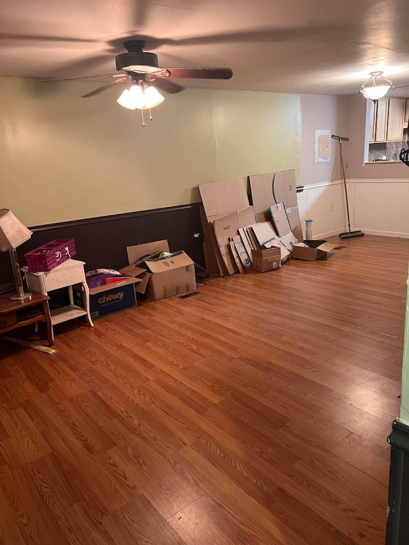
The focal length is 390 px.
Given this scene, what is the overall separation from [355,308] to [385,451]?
192cm

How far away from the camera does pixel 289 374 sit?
8.66 ft

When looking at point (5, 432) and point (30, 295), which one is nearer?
point (5, 432)

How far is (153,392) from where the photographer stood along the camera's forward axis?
2553 mm

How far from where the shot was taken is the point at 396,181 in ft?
20.7

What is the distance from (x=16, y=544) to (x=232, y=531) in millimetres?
876

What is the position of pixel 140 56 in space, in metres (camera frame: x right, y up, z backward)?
(-0.44, 1.47, -2.64)

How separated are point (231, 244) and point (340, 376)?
8.75 ft

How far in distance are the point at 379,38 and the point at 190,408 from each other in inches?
119

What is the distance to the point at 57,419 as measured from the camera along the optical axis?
2.35 meters

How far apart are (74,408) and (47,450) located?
0.37m

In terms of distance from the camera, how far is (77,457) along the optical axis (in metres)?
2.02

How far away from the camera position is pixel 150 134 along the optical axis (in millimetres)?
4430

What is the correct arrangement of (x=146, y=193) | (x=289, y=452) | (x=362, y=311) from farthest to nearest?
(x=146, y=193) > (x=362, y=311) > (x=289, y=452)

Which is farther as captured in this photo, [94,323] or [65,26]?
[94,323]

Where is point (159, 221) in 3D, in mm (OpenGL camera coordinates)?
(-543, 616, -4668)

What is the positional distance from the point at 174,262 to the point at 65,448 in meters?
2.57

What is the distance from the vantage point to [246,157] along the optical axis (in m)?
5.40

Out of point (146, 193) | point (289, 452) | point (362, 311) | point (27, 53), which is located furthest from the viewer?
point (146, 193)

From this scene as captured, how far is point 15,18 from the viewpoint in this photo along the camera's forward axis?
2023 millimetres

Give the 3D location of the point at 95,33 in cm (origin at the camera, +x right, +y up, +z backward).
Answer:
(-66, 146, -236)

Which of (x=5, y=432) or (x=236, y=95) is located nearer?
(x=5, y=432)

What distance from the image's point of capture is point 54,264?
332 centimetres
